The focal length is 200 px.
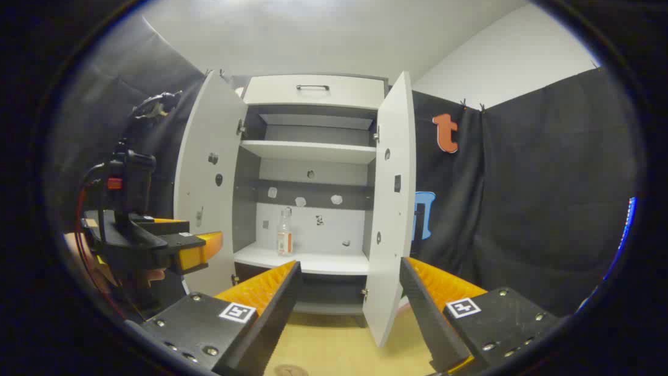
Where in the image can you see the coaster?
(290,372)

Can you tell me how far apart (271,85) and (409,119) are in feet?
1.734

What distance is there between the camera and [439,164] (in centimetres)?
97.8

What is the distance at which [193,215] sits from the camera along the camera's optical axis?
35.5cm

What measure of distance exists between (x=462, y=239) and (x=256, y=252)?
3.676 ft

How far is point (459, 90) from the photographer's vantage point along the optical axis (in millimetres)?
1363

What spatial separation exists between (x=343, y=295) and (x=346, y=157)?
704 millimetres

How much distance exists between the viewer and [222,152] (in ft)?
1.598

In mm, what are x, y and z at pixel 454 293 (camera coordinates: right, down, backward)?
(68, 71, -82)

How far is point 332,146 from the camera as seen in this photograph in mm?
616

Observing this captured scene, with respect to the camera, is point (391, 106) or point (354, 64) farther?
point (354, 64)

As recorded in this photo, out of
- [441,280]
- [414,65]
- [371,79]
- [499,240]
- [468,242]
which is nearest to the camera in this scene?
[441,280]

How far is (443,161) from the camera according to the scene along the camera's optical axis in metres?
0.980

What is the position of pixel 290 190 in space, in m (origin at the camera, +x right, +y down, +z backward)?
(-0.195, 0.013, -0.863)

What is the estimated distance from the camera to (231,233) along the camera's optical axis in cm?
55.2

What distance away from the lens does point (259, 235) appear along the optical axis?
0.836m

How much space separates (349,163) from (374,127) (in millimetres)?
213

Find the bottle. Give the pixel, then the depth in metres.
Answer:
(284, 232), 0.718 metres

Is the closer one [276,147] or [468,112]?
[276,147]
